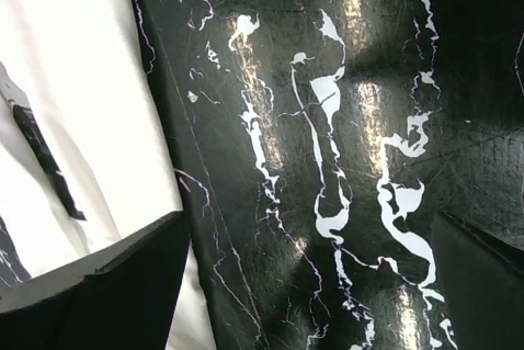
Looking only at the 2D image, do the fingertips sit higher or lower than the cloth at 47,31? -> In the 2D image, the fingertips appear lower than the cloth at 47,31.
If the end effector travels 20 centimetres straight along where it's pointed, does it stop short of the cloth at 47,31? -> no
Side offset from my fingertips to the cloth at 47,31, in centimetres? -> Around 15.1 centimetres to the left.
